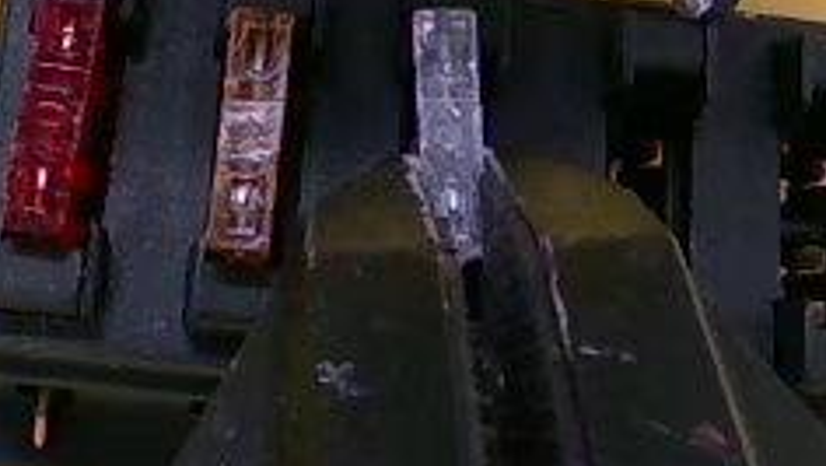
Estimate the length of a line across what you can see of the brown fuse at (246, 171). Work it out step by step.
Physical size ≈ 2.2 cm
Edge pixels: (236, 263), (265, 9)
Size in pixels = sqrt((265 - 236)^2 + (263 - 9)^2) = 256 px
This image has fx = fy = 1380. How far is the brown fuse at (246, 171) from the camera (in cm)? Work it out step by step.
Depth = focal length * physical size / size in pixels = 1380 * 2.2 / 256 = 11.9 cm
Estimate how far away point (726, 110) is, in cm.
12.3
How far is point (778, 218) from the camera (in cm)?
12.2
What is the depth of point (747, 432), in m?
0.067
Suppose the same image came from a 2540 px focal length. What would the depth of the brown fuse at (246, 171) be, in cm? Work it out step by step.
Depth = focal length * physical size / size in pixels = 2540 * 2.2 / 256 = 21.8 cm
